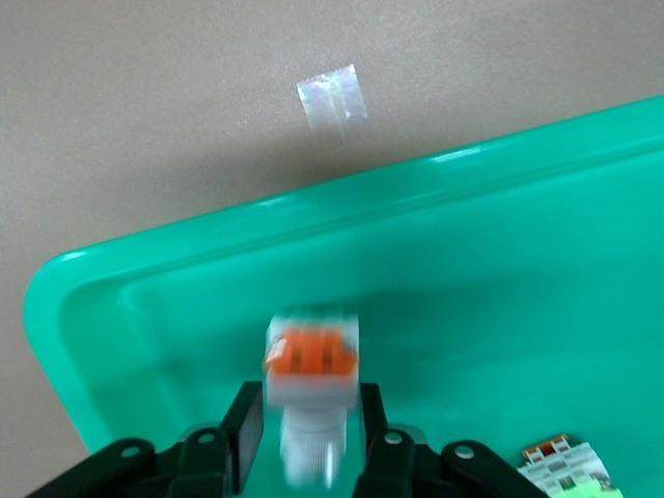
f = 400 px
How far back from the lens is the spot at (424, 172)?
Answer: 14.5 cm
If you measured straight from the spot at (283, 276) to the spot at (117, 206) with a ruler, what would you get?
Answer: 8.0 cm
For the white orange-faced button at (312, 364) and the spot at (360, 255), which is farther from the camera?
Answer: the spot at (360, 255)
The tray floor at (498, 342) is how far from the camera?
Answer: 19.2 cm
